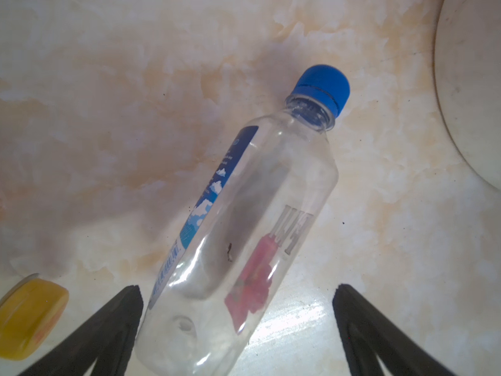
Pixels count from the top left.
which direction should the robot hand go, and how much, to face the blue cap at (323, 86) straight on Answer: 50mm right, 79mm up
How far vertically does the yellow cap at (25, 320) sit from the gripper's forward line, in the gripper's own frame? Answer: 6mm down
can u tell if the yellow cap at (25, 320) is left or right of gripper Answer: left
